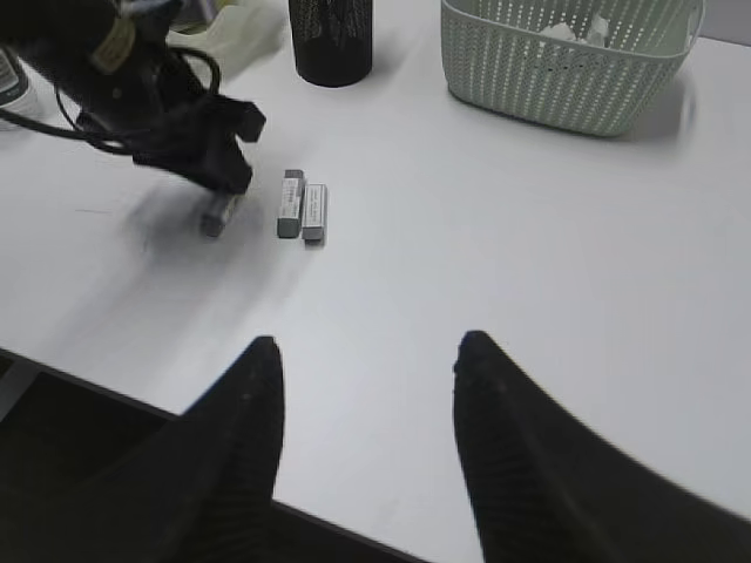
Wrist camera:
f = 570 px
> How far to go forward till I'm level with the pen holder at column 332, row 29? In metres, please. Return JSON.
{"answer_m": 0.442}
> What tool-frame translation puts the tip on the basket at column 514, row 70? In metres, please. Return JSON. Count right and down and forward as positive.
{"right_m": 0.124, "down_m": -0.018, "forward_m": 0.393}
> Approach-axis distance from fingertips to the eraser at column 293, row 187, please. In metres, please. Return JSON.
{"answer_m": 0.339}
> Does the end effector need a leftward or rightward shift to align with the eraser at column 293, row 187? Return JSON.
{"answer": "left"}
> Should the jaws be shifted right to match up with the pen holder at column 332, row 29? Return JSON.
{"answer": false}
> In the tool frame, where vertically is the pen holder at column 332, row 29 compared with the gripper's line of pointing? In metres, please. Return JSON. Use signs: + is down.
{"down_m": -0.047}
